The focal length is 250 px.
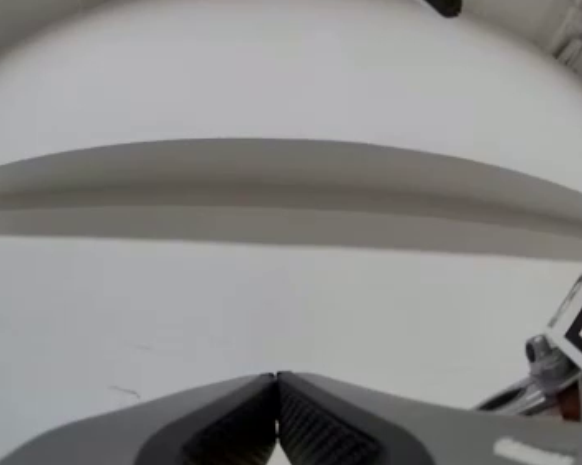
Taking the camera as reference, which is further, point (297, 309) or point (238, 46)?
point (238, 46)

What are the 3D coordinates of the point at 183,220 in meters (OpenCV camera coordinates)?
(-0.254, -0.033, 0.557)

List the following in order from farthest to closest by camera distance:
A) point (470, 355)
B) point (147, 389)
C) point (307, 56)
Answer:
point (307, 56) > point (470, 355) > point (147, 389)

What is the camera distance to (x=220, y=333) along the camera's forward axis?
45.2 centimetres

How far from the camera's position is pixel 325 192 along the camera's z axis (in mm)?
611

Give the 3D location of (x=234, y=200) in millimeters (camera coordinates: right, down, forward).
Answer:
(-135, -79, 588)

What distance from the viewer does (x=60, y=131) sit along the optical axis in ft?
1.550

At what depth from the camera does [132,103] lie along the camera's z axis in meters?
0.515

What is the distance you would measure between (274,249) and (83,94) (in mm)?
732

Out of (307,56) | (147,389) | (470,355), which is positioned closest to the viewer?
(147,389)

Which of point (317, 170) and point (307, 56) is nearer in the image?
point (317, 170)

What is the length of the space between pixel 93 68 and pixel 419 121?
1010 millimetres

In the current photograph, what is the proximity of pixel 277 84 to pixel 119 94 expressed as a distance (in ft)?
1.384

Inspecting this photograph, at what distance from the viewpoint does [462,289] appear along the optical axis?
1.730ft

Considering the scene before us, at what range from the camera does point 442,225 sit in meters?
0.598

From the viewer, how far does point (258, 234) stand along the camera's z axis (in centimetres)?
55.2

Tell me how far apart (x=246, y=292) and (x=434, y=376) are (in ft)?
1.441

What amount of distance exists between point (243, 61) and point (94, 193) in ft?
1.802

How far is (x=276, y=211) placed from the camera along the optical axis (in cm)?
58.0

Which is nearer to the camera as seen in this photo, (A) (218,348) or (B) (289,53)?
(A) (218,348)

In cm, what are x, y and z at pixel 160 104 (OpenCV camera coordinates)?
(-29.9, -30.9, 50.9)

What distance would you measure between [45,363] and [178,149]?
0.592 m

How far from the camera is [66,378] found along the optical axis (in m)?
0.362
